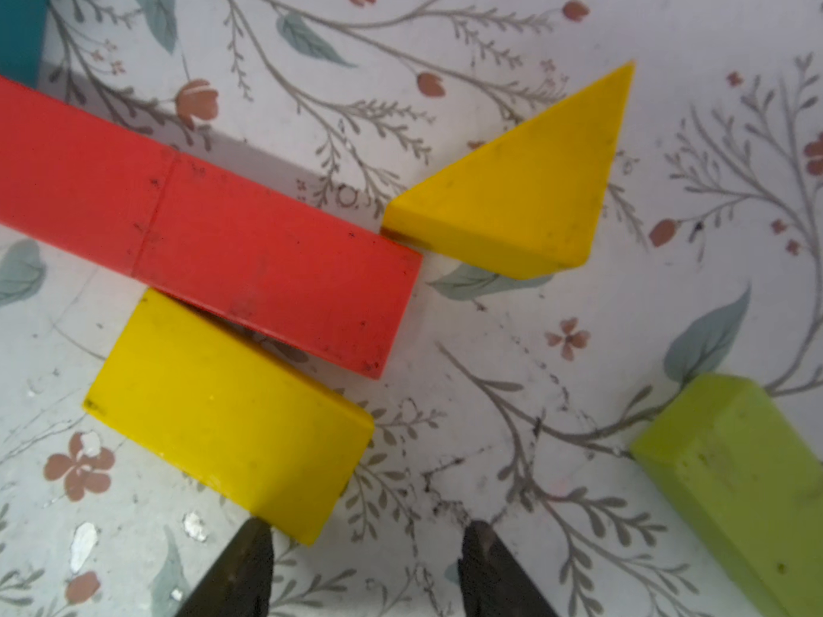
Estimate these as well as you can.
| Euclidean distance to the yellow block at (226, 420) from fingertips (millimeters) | 44 |
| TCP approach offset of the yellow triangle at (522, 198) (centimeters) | 1.7 |
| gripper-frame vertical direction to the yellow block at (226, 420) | up |
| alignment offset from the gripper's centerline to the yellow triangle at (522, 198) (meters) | right: 0.030, then up: 0.073 |
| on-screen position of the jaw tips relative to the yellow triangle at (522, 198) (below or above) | below |
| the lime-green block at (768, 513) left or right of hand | right |
